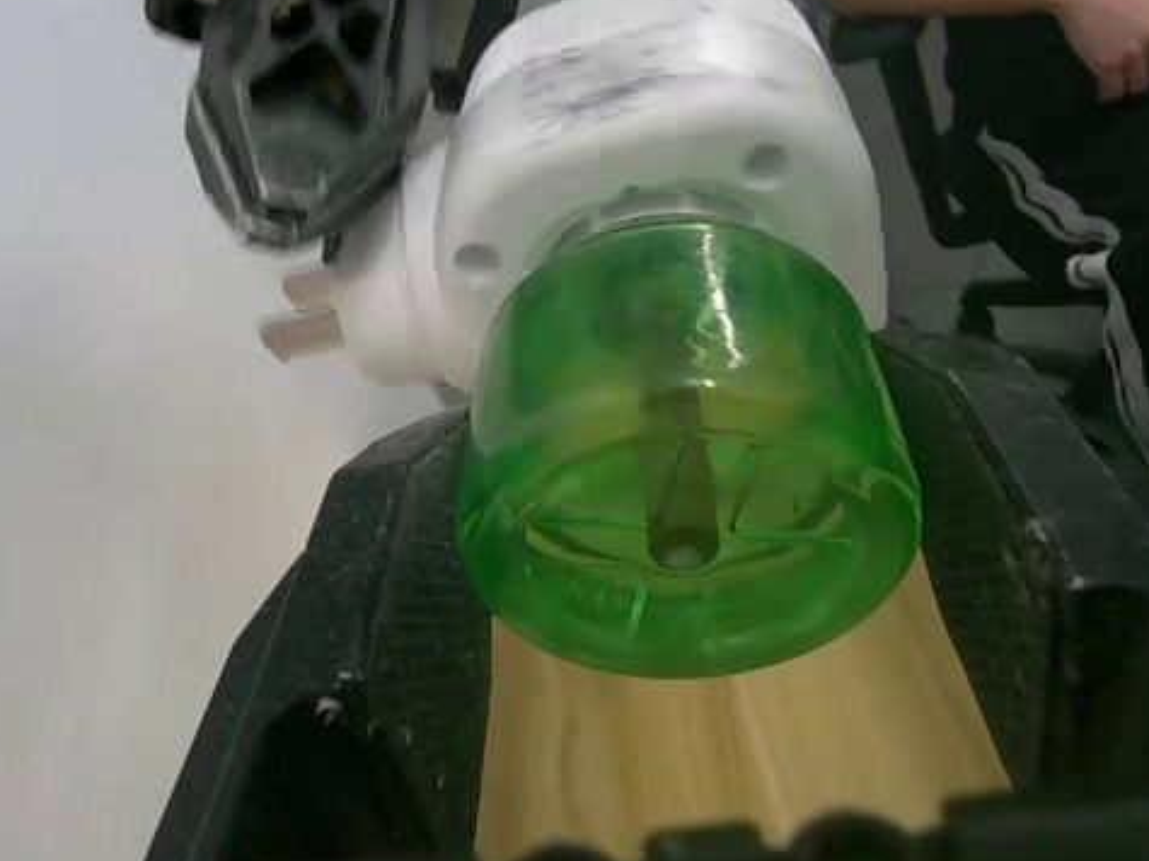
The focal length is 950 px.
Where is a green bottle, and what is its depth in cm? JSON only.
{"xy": [688, 487], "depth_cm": 8.2}
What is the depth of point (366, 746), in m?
0.06
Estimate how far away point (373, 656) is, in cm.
6.3
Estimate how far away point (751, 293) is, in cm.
8.6
